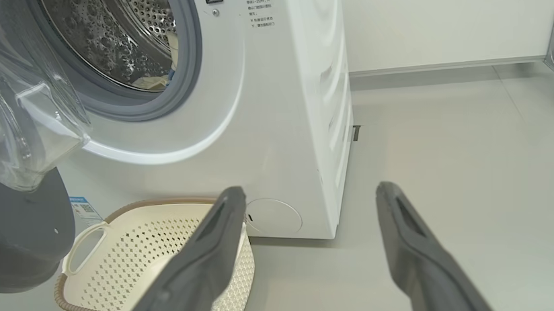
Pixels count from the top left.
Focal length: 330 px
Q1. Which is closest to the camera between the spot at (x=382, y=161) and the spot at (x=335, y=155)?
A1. the spot at (x=335, y=155)

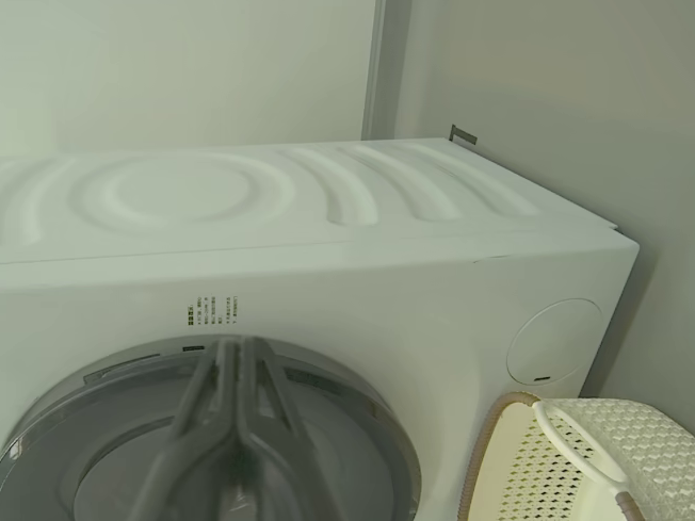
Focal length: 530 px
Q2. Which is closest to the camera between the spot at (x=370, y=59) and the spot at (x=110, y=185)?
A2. the spot at (x=110, y=185)

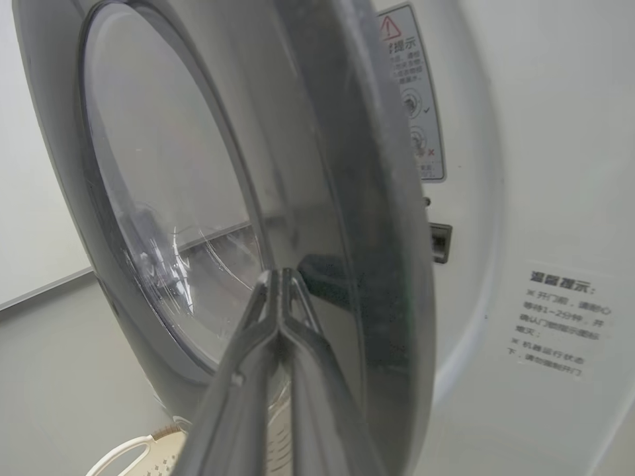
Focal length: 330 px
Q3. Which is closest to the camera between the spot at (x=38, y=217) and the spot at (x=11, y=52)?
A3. the spot at (x=11, y=52)

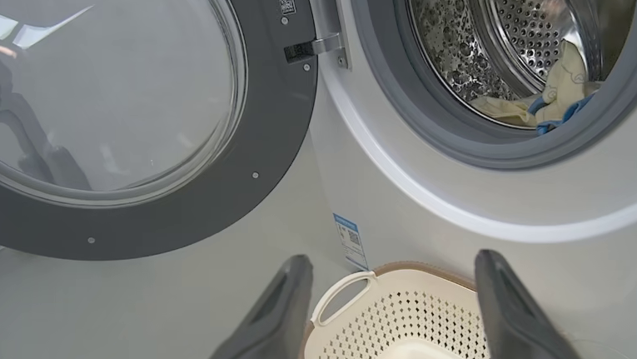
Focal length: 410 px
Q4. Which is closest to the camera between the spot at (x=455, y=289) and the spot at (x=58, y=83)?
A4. the spot at (x=58, y=83)

